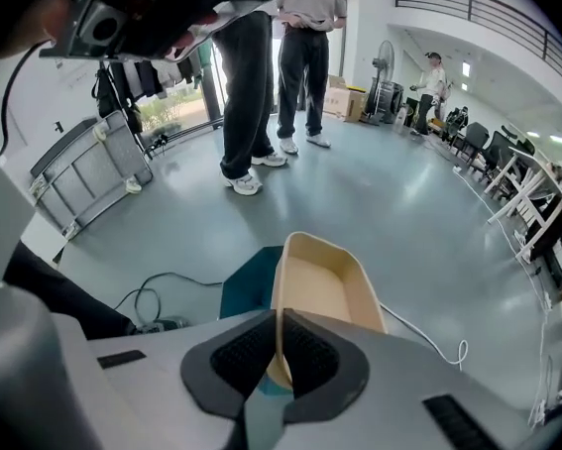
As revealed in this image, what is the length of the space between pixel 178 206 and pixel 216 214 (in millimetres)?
277

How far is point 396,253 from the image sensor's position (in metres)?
0.537

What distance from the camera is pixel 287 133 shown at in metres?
1.076

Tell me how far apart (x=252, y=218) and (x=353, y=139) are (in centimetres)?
145.7

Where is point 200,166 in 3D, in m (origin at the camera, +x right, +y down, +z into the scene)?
(-0.623, -0.468, 1.059)

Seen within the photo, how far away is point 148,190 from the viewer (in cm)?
91.3

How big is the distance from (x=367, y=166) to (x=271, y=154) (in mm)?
717

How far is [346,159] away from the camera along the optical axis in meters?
1.070

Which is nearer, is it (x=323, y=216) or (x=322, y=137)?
(x=323, y=216)

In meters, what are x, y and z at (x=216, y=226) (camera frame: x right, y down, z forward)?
(-0.293, 0.004, 0.650)

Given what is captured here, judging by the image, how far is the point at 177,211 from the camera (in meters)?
0.731

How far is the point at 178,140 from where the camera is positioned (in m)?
1.550

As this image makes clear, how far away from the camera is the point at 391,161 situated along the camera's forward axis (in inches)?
44.08

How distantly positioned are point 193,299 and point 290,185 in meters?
0.714

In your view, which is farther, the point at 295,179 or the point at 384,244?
the point at 295,179

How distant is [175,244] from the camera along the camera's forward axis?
23.20 inches

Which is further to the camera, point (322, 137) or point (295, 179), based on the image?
point (322, 137)

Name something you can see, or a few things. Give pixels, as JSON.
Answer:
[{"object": "teal trash bin", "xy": [244, 279]}, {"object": "beige container", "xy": [323, 279]}]
